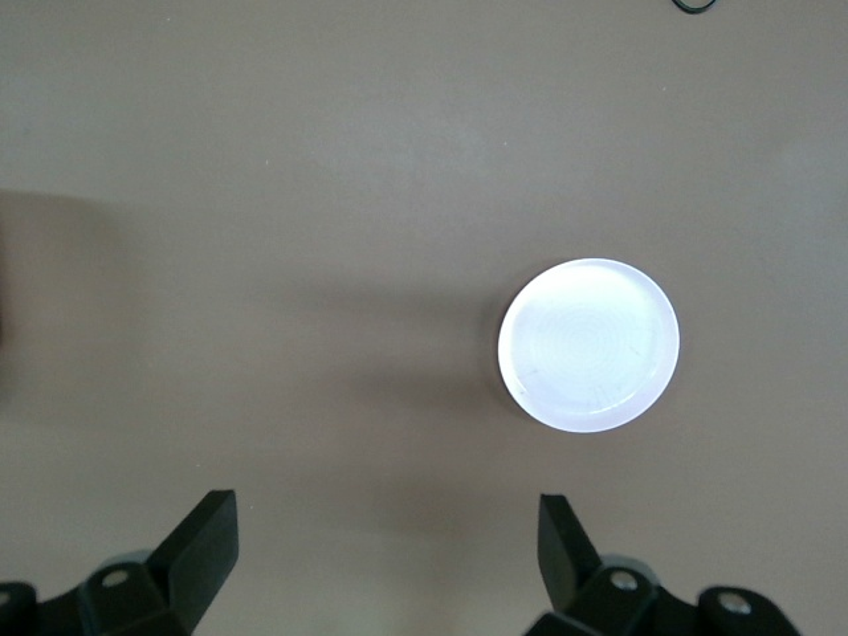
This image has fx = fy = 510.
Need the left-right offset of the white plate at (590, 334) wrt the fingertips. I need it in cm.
18.5 centimeters to the right, approximately.
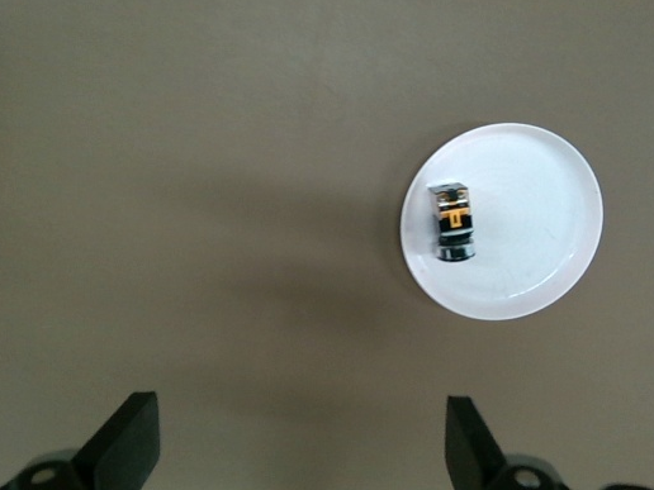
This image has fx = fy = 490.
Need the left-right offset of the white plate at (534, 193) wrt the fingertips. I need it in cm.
19.5 centimeters to the right, approximately.
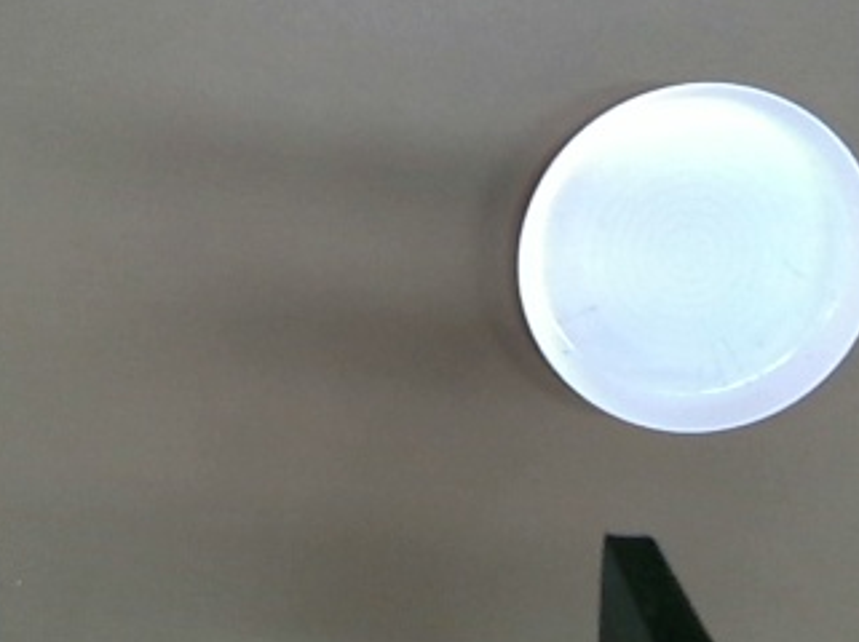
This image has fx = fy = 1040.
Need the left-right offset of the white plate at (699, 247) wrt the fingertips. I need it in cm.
18.4 centimeters to the right, approximately.
